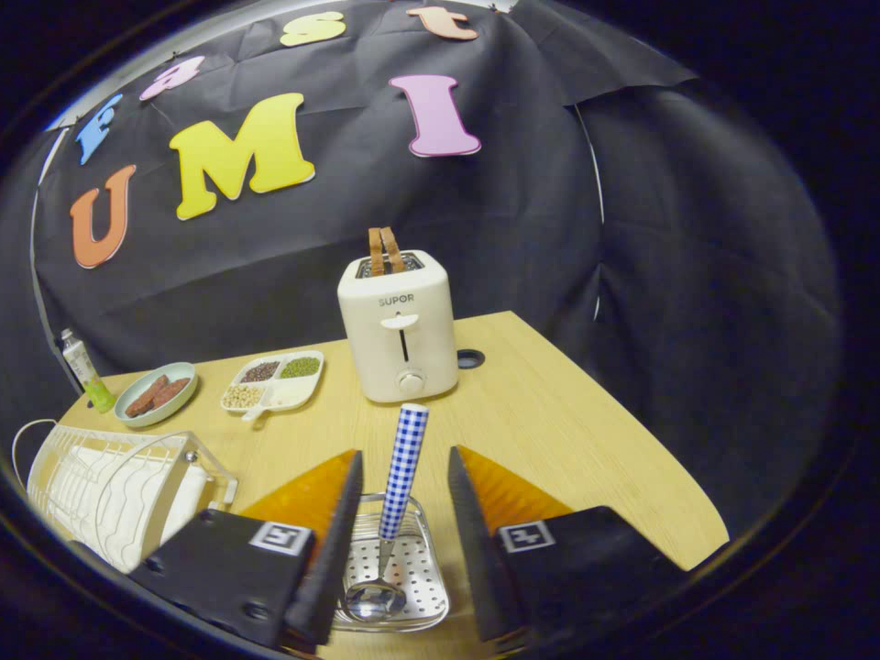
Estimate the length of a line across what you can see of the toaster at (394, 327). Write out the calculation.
Actual size ≈ 11.6 cm
Edge pixels: (348, 336), (452, 316)
Size in pixels = √((452 - 348)² + (336 - 316)²) = 106 px
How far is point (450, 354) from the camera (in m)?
0.336
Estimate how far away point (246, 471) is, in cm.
25.9
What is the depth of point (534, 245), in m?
0.612
